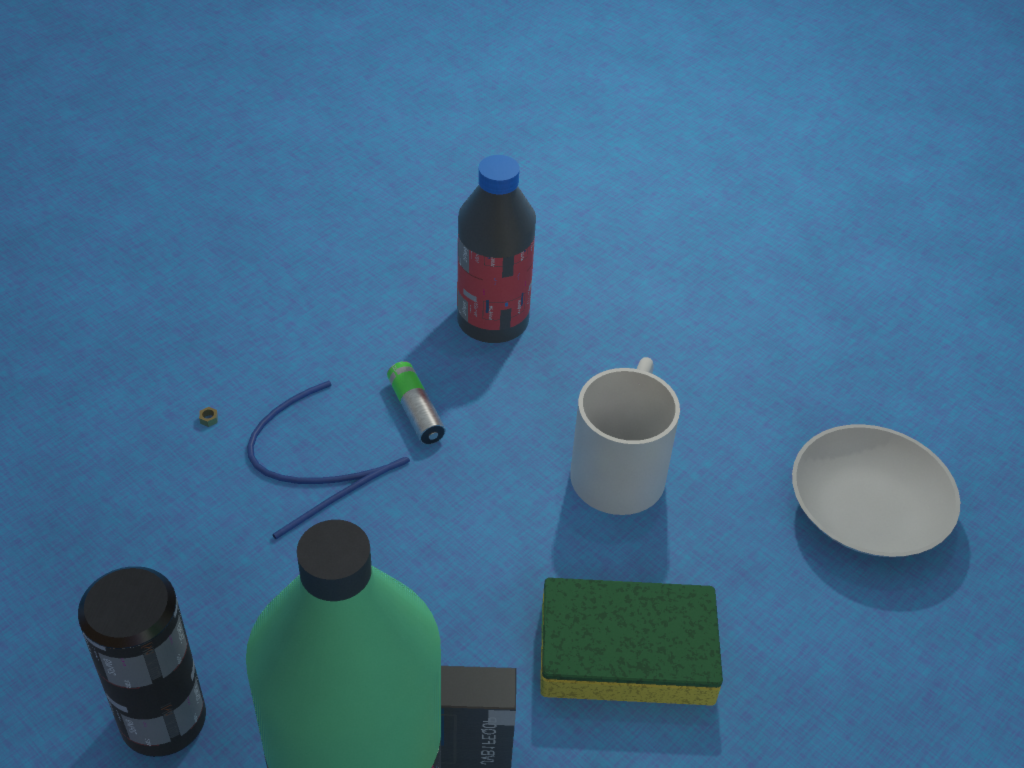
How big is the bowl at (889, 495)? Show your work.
Actual size ≈ 11.8 cm
Opposite edges: (794, 463), (957, 518)
Size in pixels = √((957 − 794)² + (518 − 463)²) = 172 px
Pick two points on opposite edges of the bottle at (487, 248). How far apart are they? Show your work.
Actual size ≈ 5.7 cm
Opposite edges: (458, 248), (533, 249)
Size in pixels = √((533 − 458)² + (249 − 248)²) = 75 px
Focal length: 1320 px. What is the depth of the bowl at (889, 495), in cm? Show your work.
Depth = focal length × actual size / size in pixels = 1320 × 11.8 / 172 = 90.6 cm
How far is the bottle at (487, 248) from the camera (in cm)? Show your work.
Depth = focal length × actual size / size in pixels = 1320 × 5.7 / 75 = 100.3 cm
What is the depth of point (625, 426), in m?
0.976
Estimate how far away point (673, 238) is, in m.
1.151
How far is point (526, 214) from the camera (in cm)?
98.3
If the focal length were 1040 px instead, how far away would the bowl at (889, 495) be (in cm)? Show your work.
Depth = focal length × actual size / size in pixels = 1040 × 11.8 / 172 = 71.3 cm
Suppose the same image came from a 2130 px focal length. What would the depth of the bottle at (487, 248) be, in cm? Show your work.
Depth = focal length × actual size / size in pixels = 2130 × 5.7 / 75 = 161.9 cm
